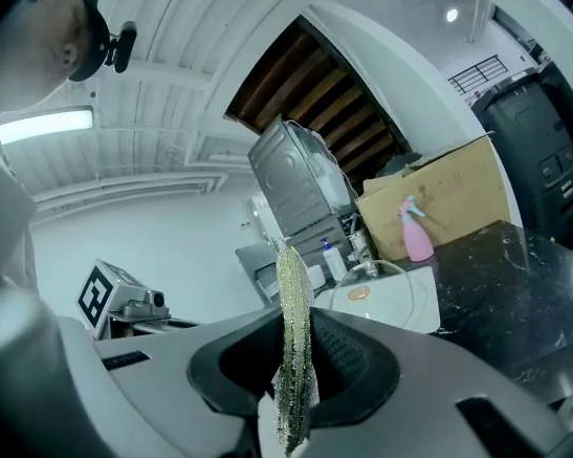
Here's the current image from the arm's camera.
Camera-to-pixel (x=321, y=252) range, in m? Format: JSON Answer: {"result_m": 1.09}
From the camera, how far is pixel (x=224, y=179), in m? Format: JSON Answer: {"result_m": 2.50}
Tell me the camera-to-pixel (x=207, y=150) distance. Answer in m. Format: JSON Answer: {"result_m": 2.02}
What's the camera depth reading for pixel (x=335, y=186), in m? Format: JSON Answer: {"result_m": 1.01}
